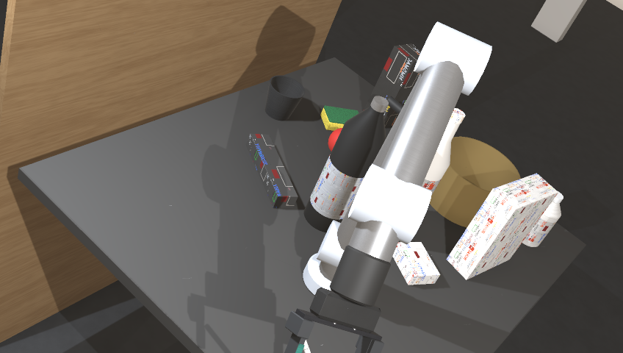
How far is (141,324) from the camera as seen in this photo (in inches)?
80.23

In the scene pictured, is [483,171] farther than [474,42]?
Yes

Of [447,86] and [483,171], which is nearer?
[447,86]

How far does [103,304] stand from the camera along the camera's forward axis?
2.045 metres

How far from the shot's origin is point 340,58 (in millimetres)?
3556

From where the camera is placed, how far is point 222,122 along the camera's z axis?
5.684 ft

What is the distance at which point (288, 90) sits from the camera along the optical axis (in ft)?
6.032

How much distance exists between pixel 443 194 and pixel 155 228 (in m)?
0.676

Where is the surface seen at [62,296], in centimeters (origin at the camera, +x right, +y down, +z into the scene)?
(-63.6, 30.5, 194.3)

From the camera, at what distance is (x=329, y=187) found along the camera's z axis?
1505 mm

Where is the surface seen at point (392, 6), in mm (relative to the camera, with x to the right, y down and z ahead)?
(451, -946, 4226)

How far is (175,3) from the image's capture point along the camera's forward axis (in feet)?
5.060

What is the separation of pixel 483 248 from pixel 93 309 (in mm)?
1062

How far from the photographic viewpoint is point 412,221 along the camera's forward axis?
963mm

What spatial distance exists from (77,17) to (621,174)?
9.837 feet

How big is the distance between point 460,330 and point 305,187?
0.447 meters

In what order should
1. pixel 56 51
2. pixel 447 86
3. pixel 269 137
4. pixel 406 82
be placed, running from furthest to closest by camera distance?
pixel 406 82 → pixel 269 137 → pixel 56 51 → pixel 447 86
